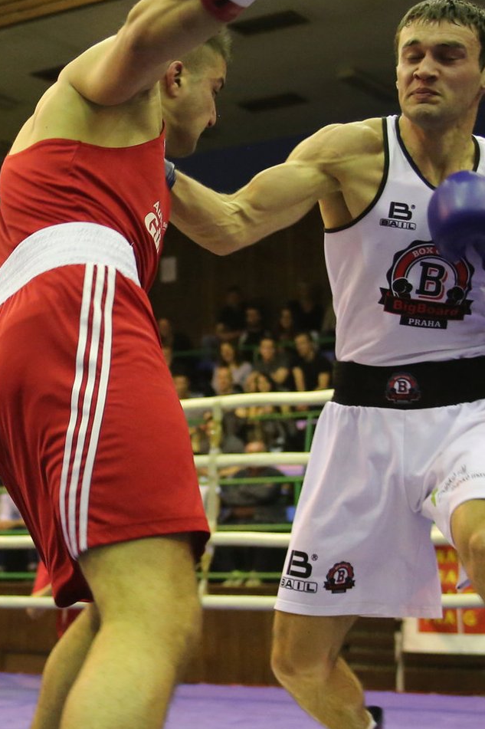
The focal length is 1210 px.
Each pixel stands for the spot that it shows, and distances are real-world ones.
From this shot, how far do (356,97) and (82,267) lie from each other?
10.8m

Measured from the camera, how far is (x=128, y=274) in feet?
5.17

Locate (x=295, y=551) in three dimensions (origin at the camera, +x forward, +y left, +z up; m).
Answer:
(2.35, -0.10, -0.36)

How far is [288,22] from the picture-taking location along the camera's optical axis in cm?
1011

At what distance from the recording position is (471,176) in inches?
81.9

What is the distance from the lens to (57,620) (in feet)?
21.3

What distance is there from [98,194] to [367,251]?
3.04 feet

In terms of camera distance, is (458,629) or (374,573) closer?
(374,573)

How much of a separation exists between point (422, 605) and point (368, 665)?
4497 millimetres

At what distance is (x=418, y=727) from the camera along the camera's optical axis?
3363 mm

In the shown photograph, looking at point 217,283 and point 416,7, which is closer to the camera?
point 416,7

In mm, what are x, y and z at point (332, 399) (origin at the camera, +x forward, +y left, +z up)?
(2480, -186, -73)

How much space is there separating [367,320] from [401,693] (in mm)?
2240

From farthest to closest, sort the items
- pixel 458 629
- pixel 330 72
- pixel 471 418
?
pixel 330 72 > pixel 458 629 > pixel 471 418

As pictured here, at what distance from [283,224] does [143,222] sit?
0.77m

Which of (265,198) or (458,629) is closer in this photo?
(265,198)

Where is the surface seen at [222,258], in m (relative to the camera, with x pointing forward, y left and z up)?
(13.45, 0.22, 1.18)

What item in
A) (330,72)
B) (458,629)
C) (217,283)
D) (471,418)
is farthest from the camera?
(217,283)

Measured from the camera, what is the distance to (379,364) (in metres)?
2.39

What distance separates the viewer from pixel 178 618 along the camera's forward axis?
4.60ft

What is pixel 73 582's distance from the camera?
150cm

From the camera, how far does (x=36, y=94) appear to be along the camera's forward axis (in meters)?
11.5

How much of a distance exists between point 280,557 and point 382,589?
4.83m
